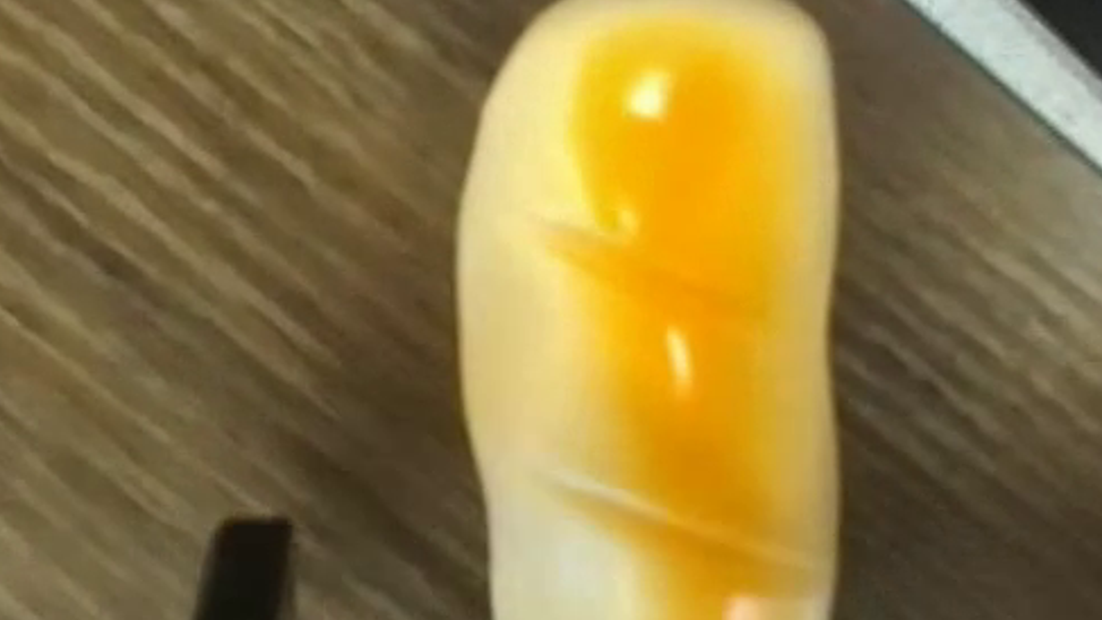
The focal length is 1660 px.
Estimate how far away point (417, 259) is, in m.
0.159
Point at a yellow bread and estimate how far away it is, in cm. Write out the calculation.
Location: (659, 467)
Edge pixels: (478, 471), (838, 471)
Size in pixels = 838 − 478 = 360 px
Physical size ≈ 3.1 cm
Depth = focal length × physical size ÷ size in pixels = 1660 × 3.1 ÷ 360 = 14.3 cm
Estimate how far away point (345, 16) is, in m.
0.154
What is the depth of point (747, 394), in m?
0.138
